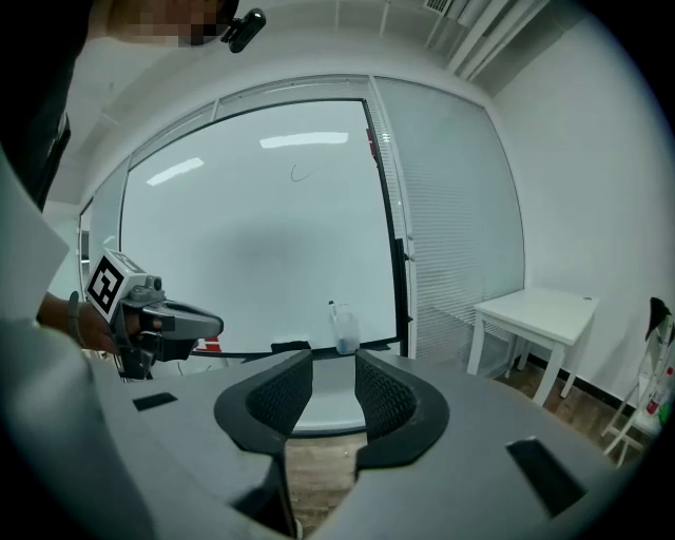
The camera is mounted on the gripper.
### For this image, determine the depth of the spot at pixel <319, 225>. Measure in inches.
about 17.8 in

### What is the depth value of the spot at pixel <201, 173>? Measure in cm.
about 40.6 cm

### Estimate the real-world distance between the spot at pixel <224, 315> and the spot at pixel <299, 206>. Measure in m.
about 0.419 m

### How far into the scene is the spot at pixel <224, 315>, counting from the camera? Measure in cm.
about 43.9 cm

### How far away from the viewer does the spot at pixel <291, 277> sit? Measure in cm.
about 45.3 cm

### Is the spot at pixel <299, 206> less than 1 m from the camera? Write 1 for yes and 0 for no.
1

